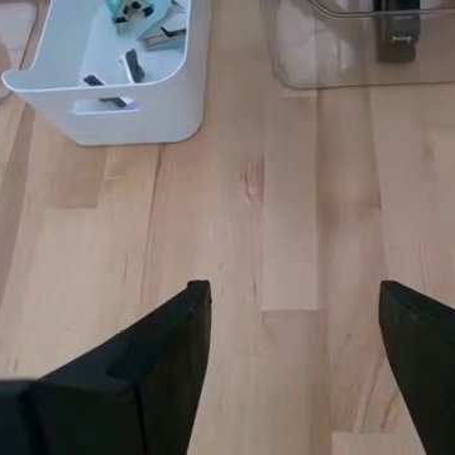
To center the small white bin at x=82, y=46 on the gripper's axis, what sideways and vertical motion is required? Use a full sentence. Aligning the claw with the small white bin at x=82, y=46 in the gripper's own frame takes 18.3 cm left and 9.0 cm up.
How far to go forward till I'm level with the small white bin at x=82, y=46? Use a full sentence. Ignoring sideways offset, the small white bin at x=82, y=46 is ahead of the fingertips along the tool axis by 33.0 cm.
